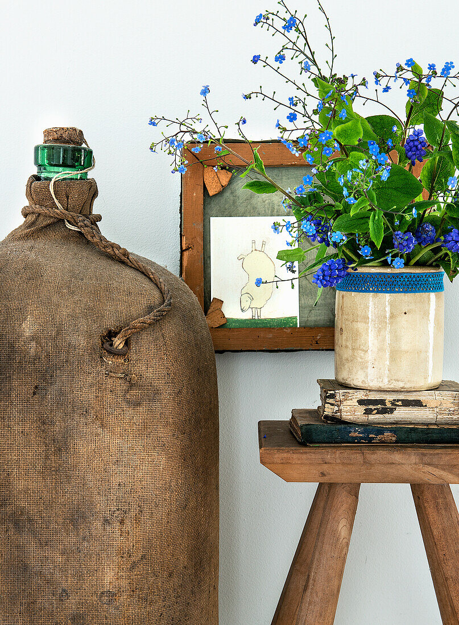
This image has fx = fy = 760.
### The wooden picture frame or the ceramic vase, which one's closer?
ceramic vase

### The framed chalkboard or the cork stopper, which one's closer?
cork stopper

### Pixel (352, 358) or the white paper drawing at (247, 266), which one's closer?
pixel (352, 358)

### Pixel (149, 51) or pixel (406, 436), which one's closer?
pixel (406, 436)

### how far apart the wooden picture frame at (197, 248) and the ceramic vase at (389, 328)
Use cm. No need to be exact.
29

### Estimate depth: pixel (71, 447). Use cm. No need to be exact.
71

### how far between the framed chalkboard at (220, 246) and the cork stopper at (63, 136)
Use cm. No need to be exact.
25

